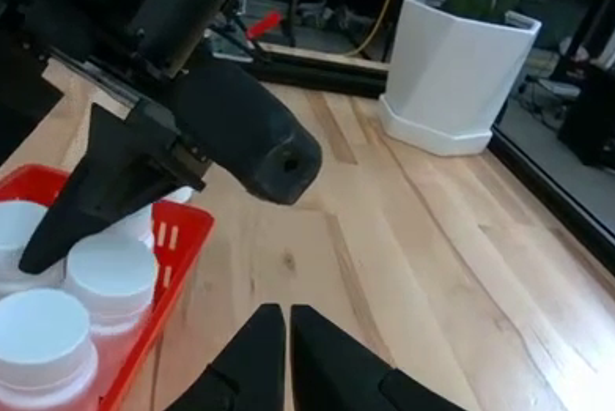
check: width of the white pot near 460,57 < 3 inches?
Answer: nope
